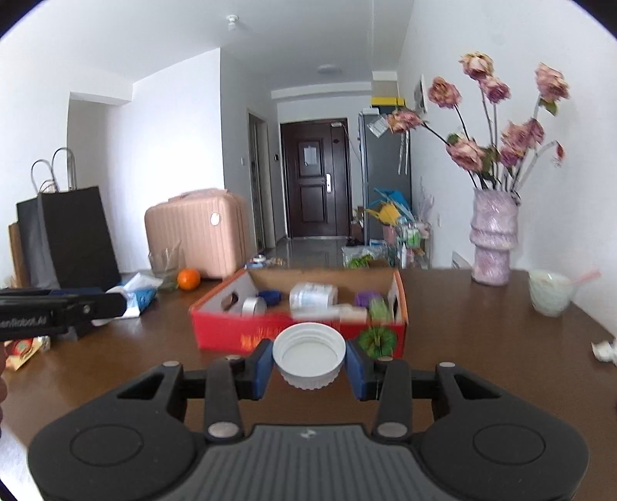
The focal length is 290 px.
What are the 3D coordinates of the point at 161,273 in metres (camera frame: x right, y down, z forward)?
(-0.403, -0.015, 0.710)

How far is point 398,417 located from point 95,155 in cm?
447.4

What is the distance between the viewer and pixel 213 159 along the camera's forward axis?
106.72 inches

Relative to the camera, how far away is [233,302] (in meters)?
0.55

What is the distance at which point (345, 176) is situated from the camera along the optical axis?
460.5cm

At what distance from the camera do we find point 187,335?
481 millimetres

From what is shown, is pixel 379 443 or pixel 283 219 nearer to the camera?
pixel 379 443

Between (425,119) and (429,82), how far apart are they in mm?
349

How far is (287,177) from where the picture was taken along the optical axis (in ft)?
15.65

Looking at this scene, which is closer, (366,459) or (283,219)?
(366,459)

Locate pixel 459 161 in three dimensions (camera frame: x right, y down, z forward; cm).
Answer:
(29.3, -22.9, 47.3)

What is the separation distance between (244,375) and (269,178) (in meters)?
4.39

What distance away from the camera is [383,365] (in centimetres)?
9.7

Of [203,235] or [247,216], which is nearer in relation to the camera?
[203,235]

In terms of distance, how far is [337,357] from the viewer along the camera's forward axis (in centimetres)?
13.3

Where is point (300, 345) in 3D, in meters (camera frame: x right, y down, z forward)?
(-0.005, 0.034, 0.143)

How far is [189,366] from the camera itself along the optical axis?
1.286 feet

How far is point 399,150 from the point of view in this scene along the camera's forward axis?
9.187ft

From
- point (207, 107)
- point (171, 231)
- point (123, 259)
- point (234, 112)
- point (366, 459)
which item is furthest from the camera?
point (123, 259)

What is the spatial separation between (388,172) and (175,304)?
9.361ft

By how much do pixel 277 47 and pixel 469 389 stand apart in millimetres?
3587

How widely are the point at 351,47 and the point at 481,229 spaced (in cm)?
316.1

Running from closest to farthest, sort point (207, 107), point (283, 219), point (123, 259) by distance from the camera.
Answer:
point (207, 107) < point (123, 259) < point (283, 219)
